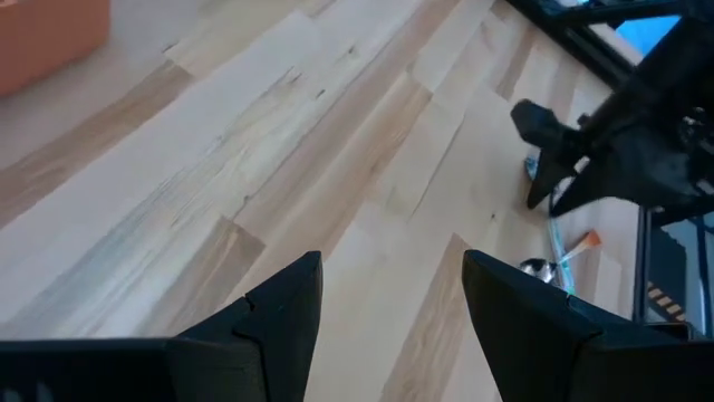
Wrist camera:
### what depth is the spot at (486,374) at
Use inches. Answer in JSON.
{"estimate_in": 12}

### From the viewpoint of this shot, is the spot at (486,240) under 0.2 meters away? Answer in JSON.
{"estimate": false}

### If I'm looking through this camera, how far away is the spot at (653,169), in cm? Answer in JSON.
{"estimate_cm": 29}

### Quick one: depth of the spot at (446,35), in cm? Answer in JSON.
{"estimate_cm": 47}

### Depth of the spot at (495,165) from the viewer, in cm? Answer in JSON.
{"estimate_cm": 41}

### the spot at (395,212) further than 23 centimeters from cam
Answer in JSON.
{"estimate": true}

